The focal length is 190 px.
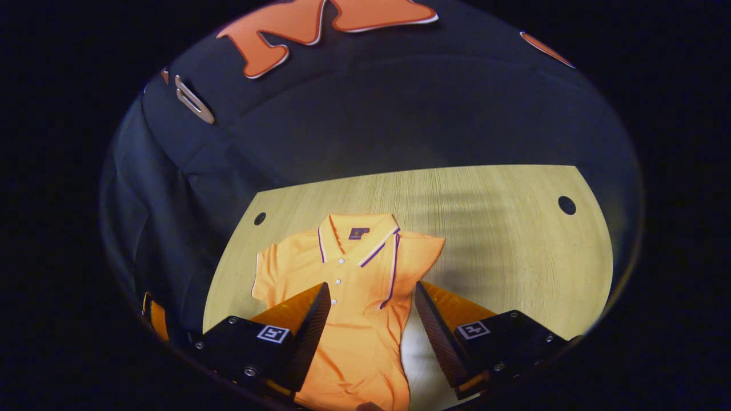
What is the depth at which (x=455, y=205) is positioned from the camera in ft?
1.041

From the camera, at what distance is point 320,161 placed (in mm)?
442

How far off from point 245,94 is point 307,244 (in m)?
0.400

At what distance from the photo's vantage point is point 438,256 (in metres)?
0.264

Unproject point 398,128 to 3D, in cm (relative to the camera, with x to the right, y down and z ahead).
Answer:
(6.1, -17.5, 31.1)

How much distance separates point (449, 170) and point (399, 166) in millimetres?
118

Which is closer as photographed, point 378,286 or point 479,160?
point 378,286

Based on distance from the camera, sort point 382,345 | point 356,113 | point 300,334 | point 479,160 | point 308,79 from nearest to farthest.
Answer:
point 300,334 → point 382,345 → point 308,79 → point 356,113 → point 479,160

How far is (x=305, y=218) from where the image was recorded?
17.11 inches

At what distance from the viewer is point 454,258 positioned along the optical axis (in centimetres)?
25.5

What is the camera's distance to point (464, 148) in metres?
0.317

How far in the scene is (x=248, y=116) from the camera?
0.311 m

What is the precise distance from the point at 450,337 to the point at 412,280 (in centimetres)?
19.4

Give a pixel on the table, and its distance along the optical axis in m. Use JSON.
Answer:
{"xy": [502, 240], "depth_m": 0.238}

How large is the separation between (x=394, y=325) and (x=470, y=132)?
388mm

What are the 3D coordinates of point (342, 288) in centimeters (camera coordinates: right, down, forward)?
(-3.7, 14.5, 27.6)

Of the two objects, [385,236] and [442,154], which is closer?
[385,236]

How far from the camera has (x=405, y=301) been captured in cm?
23.3
